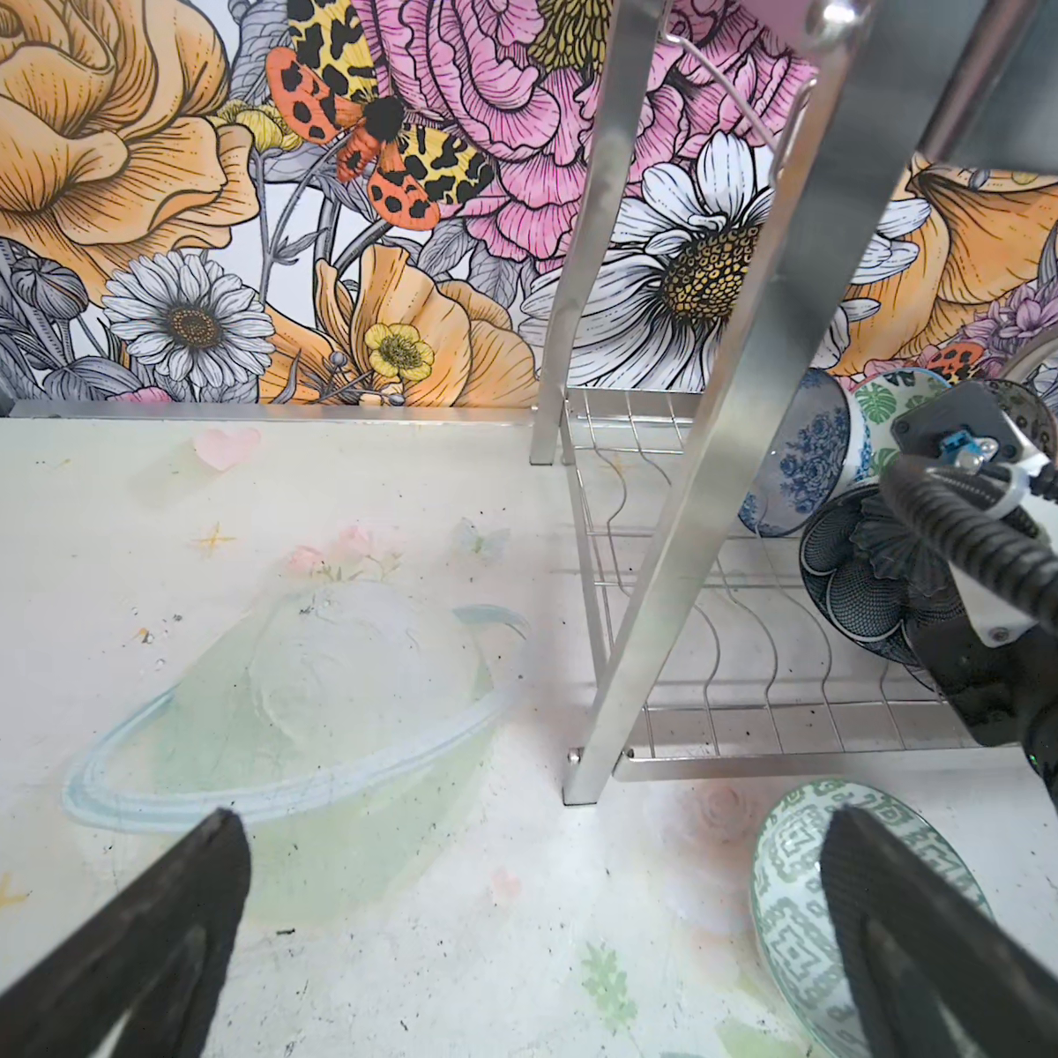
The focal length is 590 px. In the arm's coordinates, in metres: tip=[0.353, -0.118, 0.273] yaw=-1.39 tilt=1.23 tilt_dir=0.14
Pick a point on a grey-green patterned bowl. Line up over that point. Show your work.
Grey-green patterned bowl: pixel (786, 897)
Going straight down, the gripper lands at: (476, 1026)
Offset right in the picture ≈ 0.162 m
Offset up in the picture ≈ 0.049 m
Picture right, in the arm's axes = (cos(yaw), sin(yaw)) = (cos(-1.39), sin(-1.39)) = (0.180, -0.984)
Picture up, in the arm's axes = (-sin(yaw), cos(yaw)) = (0.984, 0.180)
Move = offset right × picture right + offset up × picture up = 0.162 × (0.180, -0.984) + 0.049 × (0.984, 0.180) = (0.077, -0.151) m
New position = tip + move = (0.353, -0.118) + (0.077, -0.151) = (0.430, -0.269) m
Length of the move = √(0.077² + (-0.151)²) = 0.169 m
Lined up already (within 0.02 m)? 0.169 ≥ 0.02, so no
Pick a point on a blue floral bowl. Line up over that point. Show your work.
Blue floral bowl: pixel (828, 438)
Going straight down, the gripper lands at: (476, 1026)
Offset right in the picture ≈ 0.230 m
Offset up in the picture ≈ 0.300 m
Picture right, in the arm's axes = (cos(yaw), sin(yaw)) = (cos(-1.39), sin(-1.39)) = (0.180, -0.984)
Picture up, in the arm's axes = (-sin(yaw), cos(yaw)) = (0.984, 0.180)
Move = offset right × picture right + offset up × picture up = 0.230 × (0.180, -0.984) + 0.300 × (0.984, 0.180) = (0.337, -0.172) m
New position = tip + move = (0.353, -0.118) + (0.337, -0.172) = (0.690, -0.290) m
Length of the move = √(0.337² + (-0.172)²) = 0.378 m
Lined up already (within 0.02 m)? 0.378 ≥ 0.02, so no
